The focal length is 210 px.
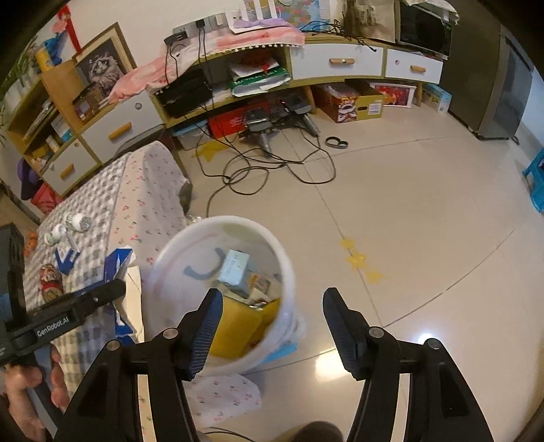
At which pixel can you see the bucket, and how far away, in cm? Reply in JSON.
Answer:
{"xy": [288, 268], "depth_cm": 20.3}

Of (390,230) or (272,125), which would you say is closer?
(390,230)

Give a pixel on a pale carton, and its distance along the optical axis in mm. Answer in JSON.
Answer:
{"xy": [234, 272], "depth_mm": 281}

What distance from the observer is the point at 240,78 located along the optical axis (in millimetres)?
657

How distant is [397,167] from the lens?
2.124ft

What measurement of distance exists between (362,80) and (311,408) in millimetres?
1327

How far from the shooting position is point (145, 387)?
0.519ft

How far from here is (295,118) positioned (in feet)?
2.523

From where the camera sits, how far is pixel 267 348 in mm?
170

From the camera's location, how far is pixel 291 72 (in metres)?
0.638

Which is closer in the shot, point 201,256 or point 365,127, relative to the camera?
point 201,256

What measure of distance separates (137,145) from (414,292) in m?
0.969

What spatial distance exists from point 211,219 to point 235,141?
2.340 ft

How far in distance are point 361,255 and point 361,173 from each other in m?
0.308

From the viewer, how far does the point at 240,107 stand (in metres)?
0.778

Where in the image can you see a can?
(50, 279)

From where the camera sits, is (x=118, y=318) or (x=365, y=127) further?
(x=365, y=127)

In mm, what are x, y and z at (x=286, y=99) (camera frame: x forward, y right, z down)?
(749, 58, -597)

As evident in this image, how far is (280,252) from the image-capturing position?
213 millimetres

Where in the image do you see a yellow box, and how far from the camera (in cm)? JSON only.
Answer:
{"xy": [234, 326], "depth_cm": 25.8}

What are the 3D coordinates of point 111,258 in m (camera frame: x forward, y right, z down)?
(0.172, -0.170, 0.020)
